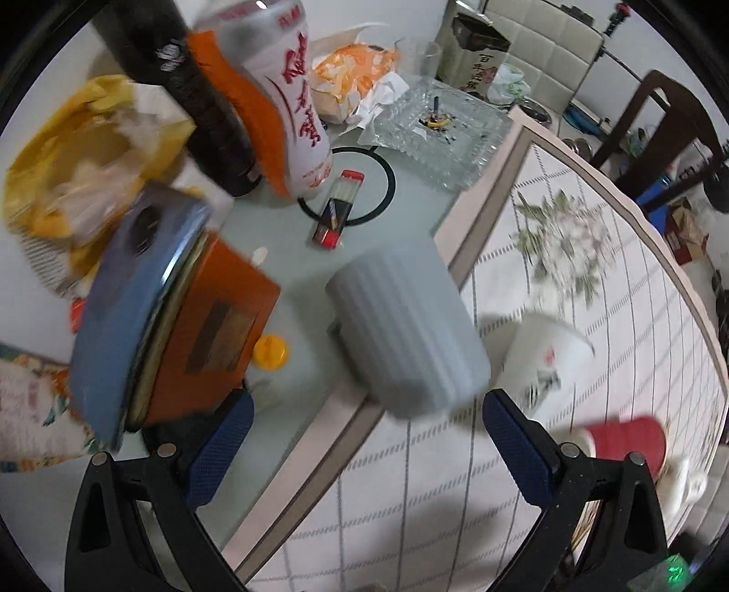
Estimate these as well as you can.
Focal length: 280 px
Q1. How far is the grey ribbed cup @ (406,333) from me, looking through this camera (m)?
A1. Roughly 0.149 meters.

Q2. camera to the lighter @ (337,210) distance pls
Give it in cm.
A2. Its depth is about 23.9 centimeters.

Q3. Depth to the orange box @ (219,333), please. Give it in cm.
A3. The camera is 16.4 centimeters from the orange box @ (219,333).

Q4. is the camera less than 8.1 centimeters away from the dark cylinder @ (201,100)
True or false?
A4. False

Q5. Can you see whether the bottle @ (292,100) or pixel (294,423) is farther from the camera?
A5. pixel (294,423)

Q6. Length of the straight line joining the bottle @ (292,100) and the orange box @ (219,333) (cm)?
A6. ~15.7 centimeters

